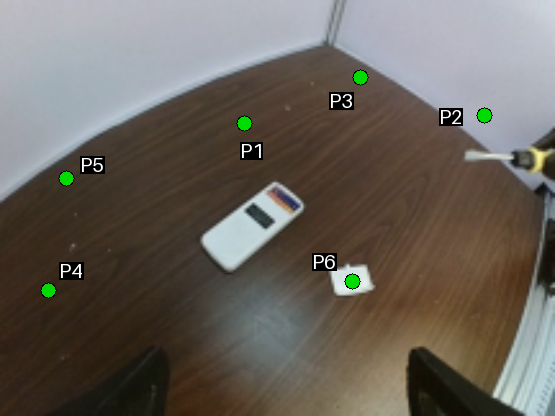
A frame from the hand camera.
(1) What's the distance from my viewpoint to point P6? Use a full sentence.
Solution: From the lens, point P6 is about 13.3 inches away.
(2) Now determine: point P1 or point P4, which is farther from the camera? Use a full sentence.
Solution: Between point P1 and point P4, the greater distance from the camera belongs to point P1.
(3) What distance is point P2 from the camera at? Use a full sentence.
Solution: From the viewpoint of this photo, point P2 is 21.8 inches away.
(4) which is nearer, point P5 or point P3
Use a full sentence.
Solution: Of point P3 and point P5, the one nearer the lens is point P5.
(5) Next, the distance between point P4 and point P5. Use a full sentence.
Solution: The distance of point P4 from point P5 is about 7.1 inches.
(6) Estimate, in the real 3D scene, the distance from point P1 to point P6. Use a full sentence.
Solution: Between point P1 and point P6, the distance is 12.0 inches.
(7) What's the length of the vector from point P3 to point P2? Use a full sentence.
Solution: Taking depth into account, point P3 and point P2 are 12.4 inches apart.
